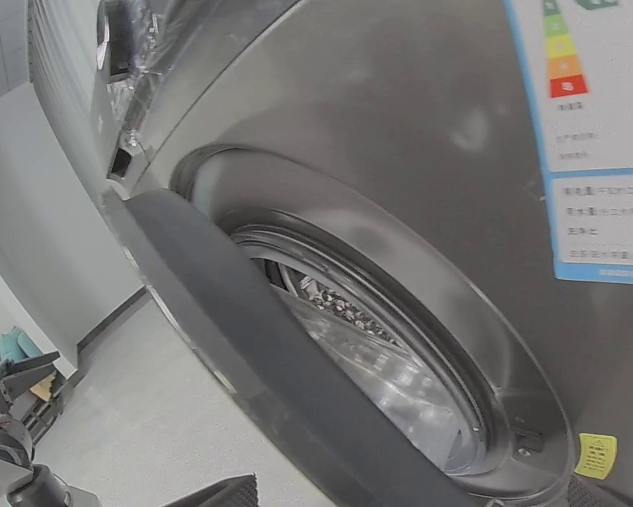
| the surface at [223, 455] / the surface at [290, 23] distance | 1144 millimeters. |
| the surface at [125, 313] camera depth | 3603 millimeters. |
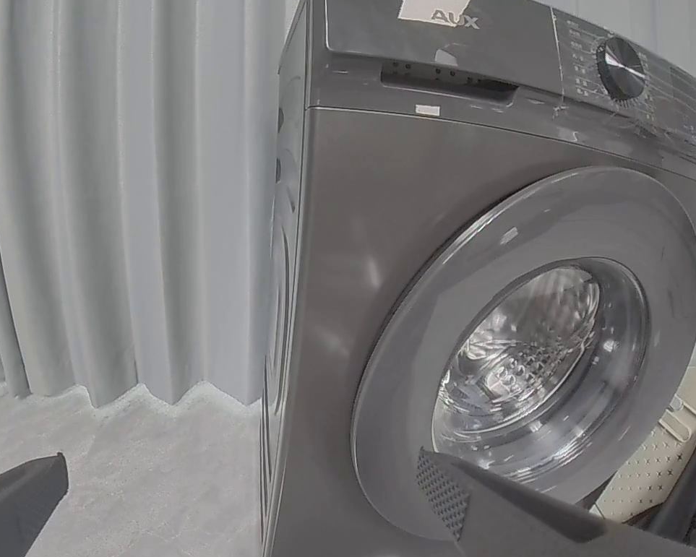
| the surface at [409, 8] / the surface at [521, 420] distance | 537 millimeters. |
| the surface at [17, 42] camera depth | 499 millimeters. |
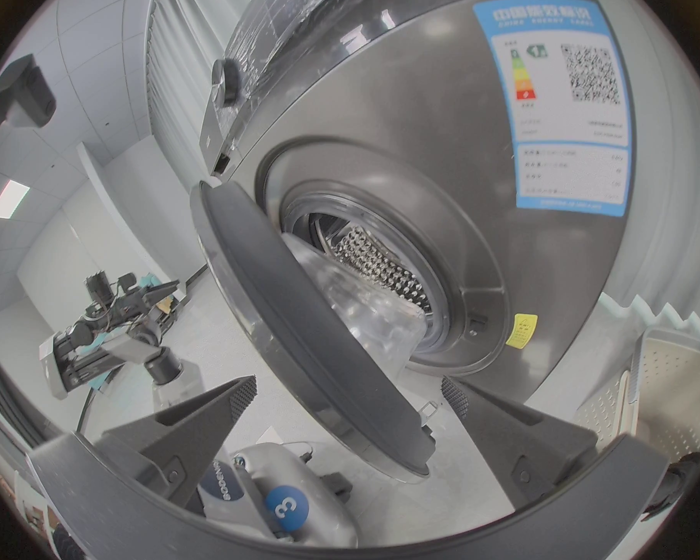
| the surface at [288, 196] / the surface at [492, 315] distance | 270 millimeters. |
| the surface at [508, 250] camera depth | 108 millimeters. |
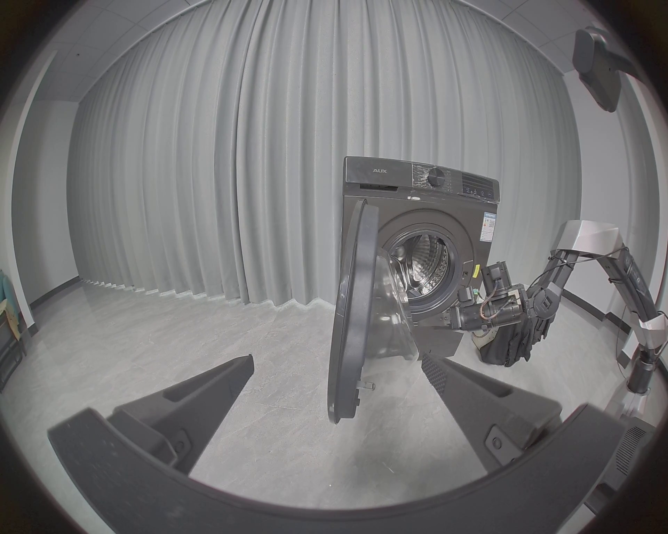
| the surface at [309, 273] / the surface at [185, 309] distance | 968 millimeters. |
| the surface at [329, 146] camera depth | 926 millimeters. |
